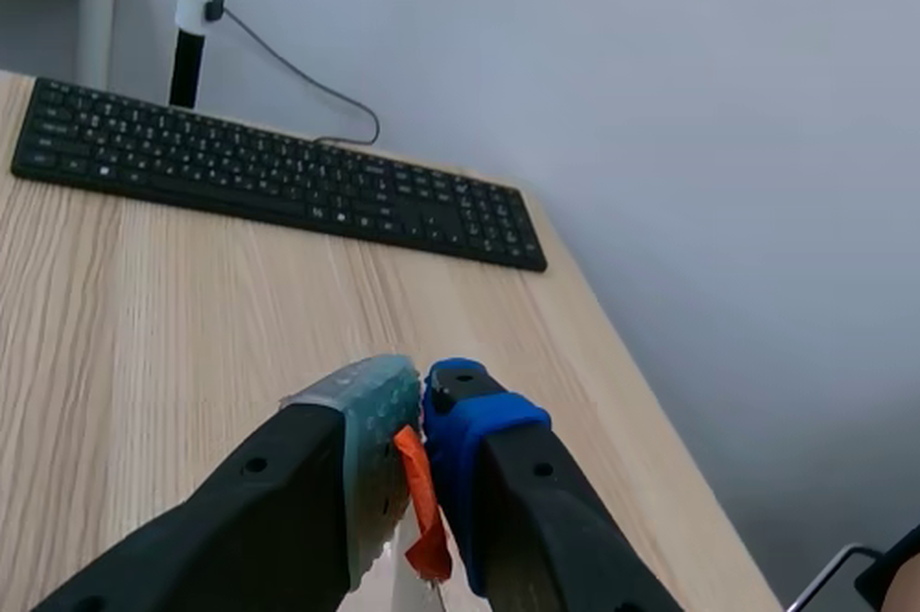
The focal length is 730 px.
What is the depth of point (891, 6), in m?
0.573
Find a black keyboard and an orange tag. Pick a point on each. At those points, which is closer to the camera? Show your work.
Black keyboard: pixel (93, 141), depth: about 50.9 cm
Orange tag: pixel (428, 555), depth: about 11.0 cm
Depths: 11.0 < 50.9
Closer: orange tag
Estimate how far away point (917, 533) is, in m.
0.644
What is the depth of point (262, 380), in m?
0.434
